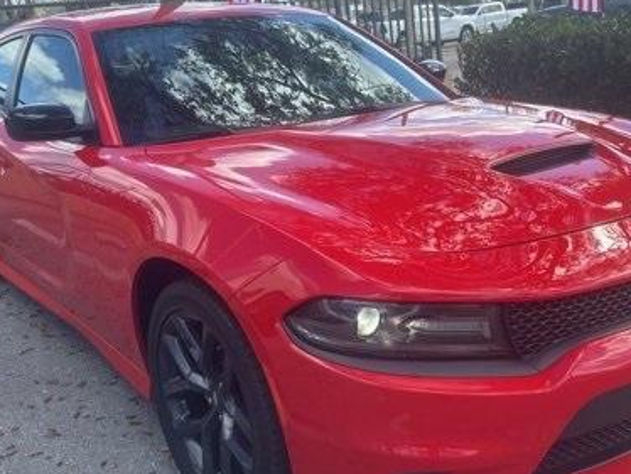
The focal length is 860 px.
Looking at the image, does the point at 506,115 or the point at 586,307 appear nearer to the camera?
the point at 586,307

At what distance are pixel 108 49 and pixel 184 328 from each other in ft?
4.48

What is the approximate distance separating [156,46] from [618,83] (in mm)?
2967

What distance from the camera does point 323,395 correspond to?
81.7 inches

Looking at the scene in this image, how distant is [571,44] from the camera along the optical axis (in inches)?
216

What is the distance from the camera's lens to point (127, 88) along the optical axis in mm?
3275

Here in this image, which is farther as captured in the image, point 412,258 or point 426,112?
point 426,112

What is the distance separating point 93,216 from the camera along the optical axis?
3067mm

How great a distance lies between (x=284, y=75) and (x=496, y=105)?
34.8 inches

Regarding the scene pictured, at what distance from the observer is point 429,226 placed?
7.27 ft

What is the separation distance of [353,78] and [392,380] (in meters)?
1.93

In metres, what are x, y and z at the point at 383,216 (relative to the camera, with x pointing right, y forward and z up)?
(0.18, 2.25, 0.05)

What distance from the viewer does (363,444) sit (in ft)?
6.67

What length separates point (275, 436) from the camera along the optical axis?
2256 mm

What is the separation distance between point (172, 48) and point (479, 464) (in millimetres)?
2178

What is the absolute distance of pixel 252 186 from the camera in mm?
2485

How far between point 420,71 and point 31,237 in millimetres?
1957

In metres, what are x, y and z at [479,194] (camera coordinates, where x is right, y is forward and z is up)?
(0.46, 2.38, 0.12)

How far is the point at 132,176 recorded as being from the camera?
9.36 feet

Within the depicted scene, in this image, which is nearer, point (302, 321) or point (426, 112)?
point (302, 321)

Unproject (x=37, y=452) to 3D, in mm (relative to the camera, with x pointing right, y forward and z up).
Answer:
(-1058, 3243, -823)
